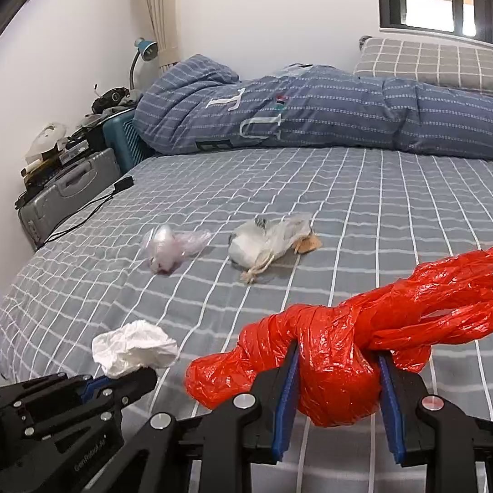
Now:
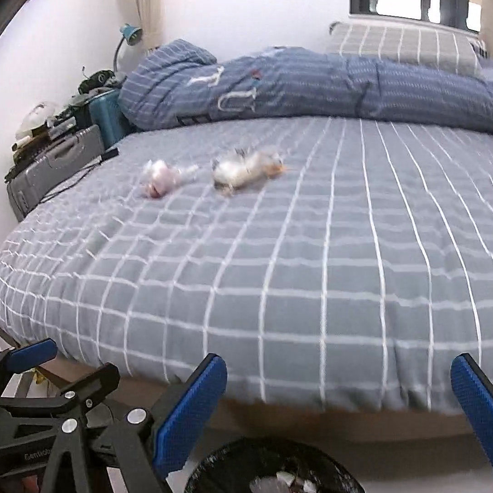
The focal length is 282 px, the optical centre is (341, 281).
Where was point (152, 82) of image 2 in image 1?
[169, 103]
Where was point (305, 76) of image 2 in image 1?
[337, 101]
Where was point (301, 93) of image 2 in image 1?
[332, 121]
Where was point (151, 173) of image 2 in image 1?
[155, 245]
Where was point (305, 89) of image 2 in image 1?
[337, 116]
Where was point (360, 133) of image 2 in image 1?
[401, 175]
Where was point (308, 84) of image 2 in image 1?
[340, 111]
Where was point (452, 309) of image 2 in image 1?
out of view
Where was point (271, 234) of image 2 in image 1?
hidden
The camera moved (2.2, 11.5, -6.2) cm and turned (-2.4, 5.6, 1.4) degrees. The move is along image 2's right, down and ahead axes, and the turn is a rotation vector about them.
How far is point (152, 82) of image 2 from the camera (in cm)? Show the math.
In image 1: (169, 103)
Lens distortion: too large to triangulate
Estimated depth ≈ 71.5 cm
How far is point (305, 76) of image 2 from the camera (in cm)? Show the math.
In image 1: (337, 101)
Lens distortion: too large to triangulate
Estimated depth ≈ 70.5 cm
